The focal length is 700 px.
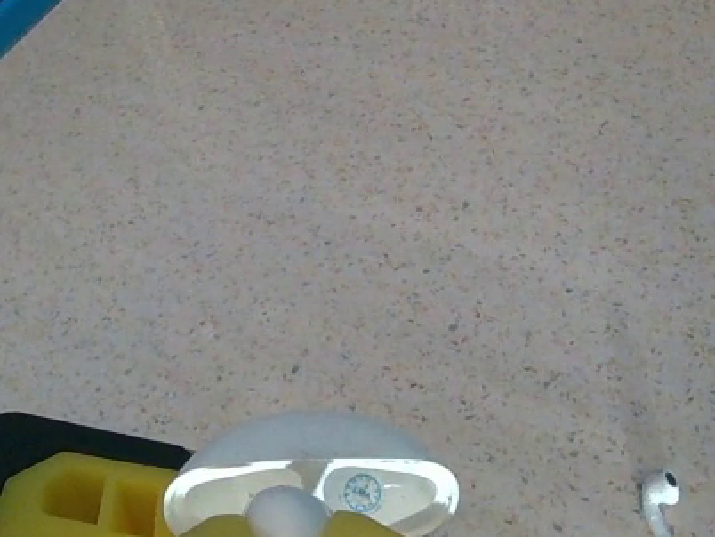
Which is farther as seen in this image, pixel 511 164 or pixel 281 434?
pixel 511 164

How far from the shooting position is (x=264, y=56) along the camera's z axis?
53.1 centimetres

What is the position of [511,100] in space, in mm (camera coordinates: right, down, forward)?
(98, -108, 468)

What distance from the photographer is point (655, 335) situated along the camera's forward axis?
356 millimetres

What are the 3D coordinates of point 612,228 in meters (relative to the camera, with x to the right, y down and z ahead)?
(0.138, -0.021, 0.397)

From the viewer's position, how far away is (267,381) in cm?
36.4

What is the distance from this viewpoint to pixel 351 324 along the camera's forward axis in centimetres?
37.9

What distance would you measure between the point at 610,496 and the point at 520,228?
0.509 feet

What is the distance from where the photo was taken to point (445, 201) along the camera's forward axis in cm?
42.3

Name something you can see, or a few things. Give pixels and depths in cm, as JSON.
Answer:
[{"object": "raised lid", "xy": [367, 488], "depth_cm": 11.1}, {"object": "speckled bench", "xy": [418, 130], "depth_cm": 46.2}, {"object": "white earbud", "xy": [285, 527], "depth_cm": 8.5}]

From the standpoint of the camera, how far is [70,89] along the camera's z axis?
1.777ft

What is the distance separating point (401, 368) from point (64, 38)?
439mm

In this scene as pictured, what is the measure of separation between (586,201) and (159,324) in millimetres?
253

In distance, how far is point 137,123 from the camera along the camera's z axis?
0.505 meters

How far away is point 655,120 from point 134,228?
32.9 centimetres

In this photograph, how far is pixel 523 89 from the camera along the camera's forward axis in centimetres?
47.2

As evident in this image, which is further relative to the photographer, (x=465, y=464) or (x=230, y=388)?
(x=230, y=388)
